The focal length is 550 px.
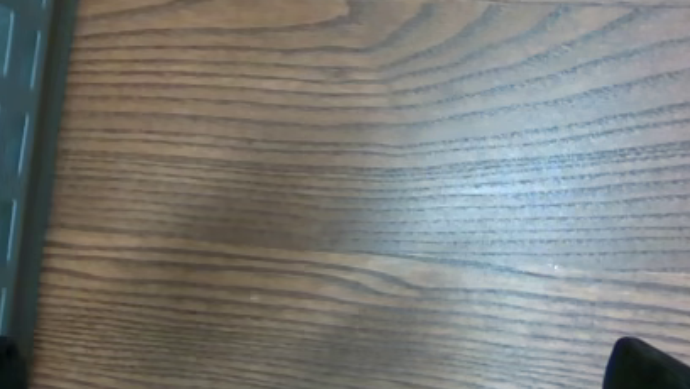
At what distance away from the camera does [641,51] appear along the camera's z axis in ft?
0.836

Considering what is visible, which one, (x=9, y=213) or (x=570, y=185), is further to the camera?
(x=570, y=185)

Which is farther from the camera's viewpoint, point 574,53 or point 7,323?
point 574,53

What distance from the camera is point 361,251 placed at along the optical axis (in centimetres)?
25.6

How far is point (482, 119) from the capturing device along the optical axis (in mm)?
257

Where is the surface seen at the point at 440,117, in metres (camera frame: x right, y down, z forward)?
(0.044, -0.036, 0.258)

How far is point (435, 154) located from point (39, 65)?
0.179m

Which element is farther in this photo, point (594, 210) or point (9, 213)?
point (594, 210)

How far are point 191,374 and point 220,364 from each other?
0.049 ft

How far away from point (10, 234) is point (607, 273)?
0.255 meters

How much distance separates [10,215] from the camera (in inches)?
8.46

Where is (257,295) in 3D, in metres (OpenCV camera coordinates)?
(-0.041, 0.047, 0.257)

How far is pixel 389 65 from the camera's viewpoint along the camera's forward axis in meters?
0.261

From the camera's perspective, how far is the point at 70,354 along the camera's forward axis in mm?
260

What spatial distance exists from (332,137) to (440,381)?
121mm

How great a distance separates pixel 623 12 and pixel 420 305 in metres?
0.163

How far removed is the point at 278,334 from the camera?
256mm

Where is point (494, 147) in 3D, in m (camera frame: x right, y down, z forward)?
(0.068, -0.021, 0.256)

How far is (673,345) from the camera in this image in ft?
0.811

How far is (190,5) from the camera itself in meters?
0.268

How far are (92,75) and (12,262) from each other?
102 mm
